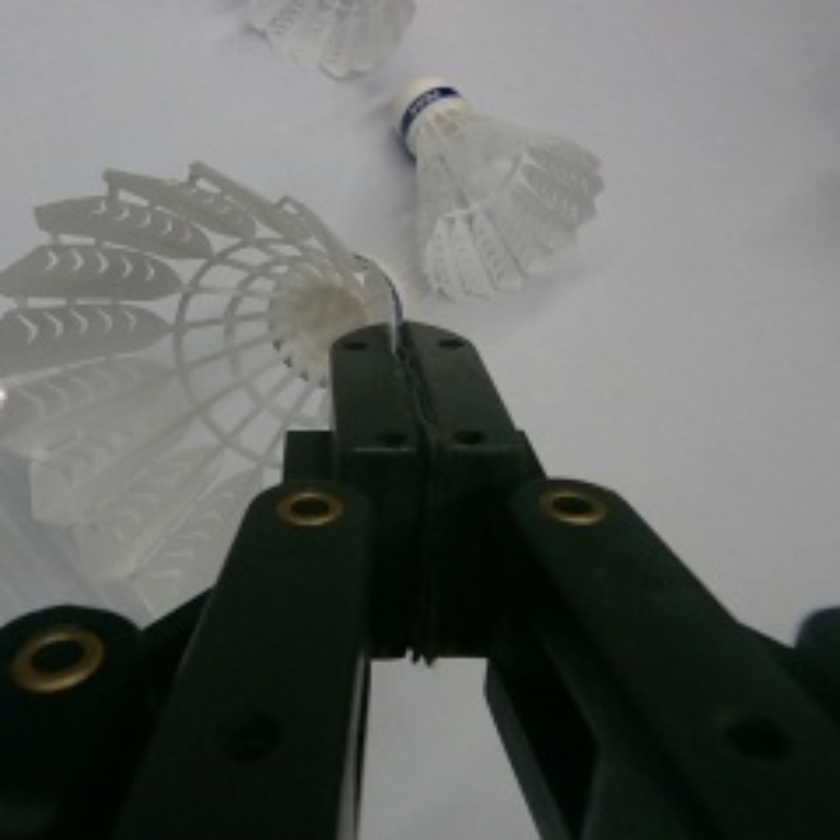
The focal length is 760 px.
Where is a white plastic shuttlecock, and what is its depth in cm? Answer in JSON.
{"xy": [505, 176], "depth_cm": 26.4}
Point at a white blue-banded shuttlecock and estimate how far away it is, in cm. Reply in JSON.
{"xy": [155, 358], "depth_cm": 15.9}
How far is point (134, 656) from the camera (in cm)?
6.2
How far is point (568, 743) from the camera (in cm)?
7.0
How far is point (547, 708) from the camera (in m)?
0.073
